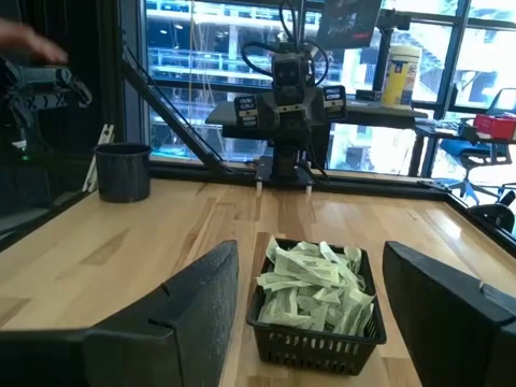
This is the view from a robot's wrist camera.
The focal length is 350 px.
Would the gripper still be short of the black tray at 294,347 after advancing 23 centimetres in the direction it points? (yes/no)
no
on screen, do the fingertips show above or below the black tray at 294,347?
above
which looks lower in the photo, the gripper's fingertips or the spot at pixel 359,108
the gripper's fingertips
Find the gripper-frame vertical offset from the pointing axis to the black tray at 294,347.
down by 16.8 centimetres
